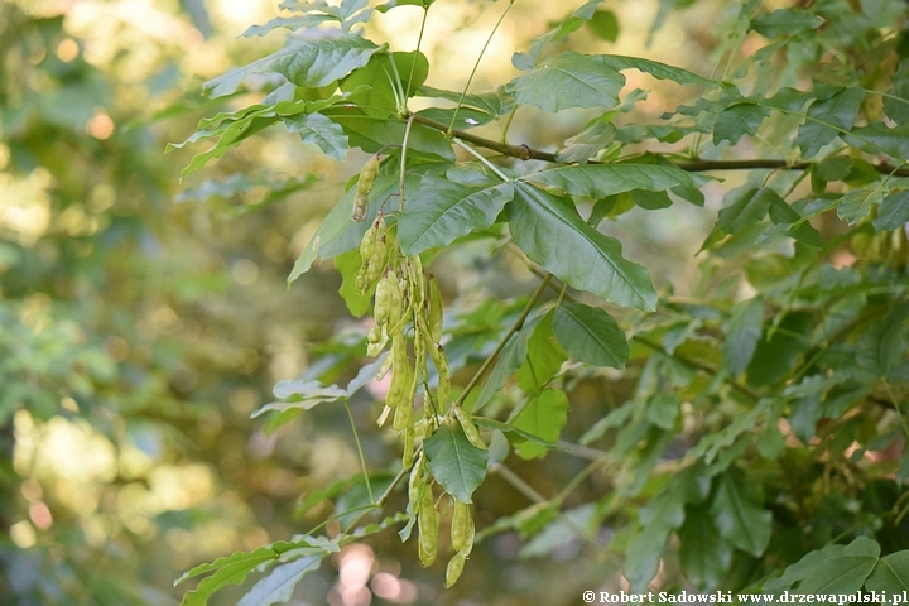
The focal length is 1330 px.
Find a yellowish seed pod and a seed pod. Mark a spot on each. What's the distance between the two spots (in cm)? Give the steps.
Yellowish seed pod: pixel (434, 311), depth: about 61.6 cm
Seed pod: pixel (428, 529), depth: about 61.0 cm
Difference in the image plane: about 10.0 cm
Depth difference = 61.6 - 61.0 = 0.6 cm
Total distance = sqrt(difference in the image plane^2 + depth difference^2) = sqrt(10.0^2 + 0.6^2) = 10.0 cm
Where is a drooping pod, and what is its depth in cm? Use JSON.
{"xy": [365, 188], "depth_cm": 59.4}
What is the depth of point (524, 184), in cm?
61.2
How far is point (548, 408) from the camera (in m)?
0.78
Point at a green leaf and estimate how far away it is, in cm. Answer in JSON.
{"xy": [616, 178], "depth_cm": 61.8}
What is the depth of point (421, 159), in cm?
64.6
